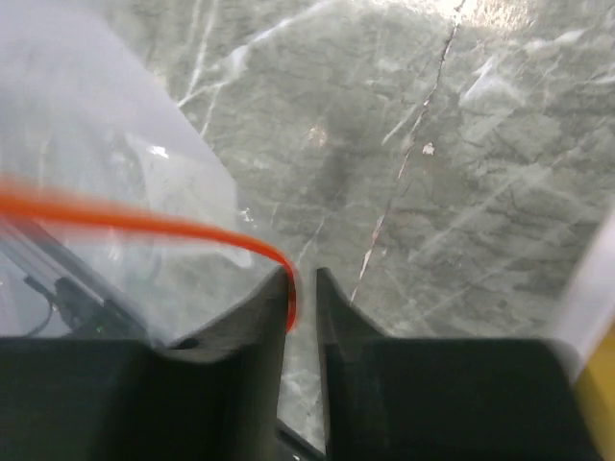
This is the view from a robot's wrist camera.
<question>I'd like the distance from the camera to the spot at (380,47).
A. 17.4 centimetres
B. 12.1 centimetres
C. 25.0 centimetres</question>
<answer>A</answer>
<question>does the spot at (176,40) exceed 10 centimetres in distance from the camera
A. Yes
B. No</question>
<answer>A</answer>
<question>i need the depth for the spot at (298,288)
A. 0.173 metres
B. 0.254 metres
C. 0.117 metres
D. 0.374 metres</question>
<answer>B</answer>
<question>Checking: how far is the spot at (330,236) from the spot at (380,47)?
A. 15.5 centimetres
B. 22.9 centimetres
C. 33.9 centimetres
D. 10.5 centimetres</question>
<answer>D</answer>
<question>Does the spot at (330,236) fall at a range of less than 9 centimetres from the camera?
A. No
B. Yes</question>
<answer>A</answer>
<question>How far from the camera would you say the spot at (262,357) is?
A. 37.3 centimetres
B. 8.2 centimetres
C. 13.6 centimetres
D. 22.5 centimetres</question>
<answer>B</answer>
